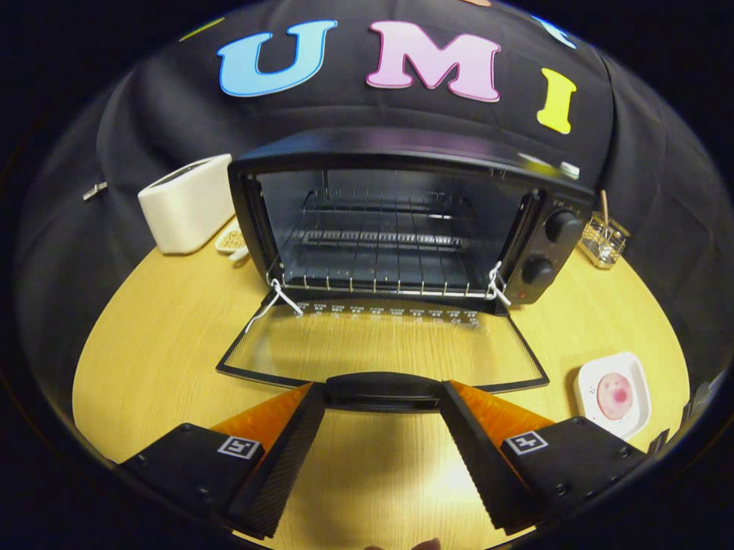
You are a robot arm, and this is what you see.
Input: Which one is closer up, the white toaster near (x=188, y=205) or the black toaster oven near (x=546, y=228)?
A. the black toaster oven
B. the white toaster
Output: A.
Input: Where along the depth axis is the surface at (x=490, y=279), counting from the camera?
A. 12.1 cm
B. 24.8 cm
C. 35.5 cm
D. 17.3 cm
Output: B.
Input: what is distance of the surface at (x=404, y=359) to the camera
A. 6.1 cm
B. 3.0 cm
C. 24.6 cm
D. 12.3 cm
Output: C.
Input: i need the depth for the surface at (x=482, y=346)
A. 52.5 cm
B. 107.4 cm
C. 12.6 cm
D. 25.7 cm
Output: D.
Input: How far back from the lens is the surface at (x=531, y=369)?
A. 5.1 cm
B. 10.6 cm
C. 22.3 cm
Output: C.
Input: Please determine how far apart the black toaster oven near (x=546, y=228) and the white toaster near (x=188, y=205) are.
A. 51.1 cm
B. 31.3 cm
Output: A.
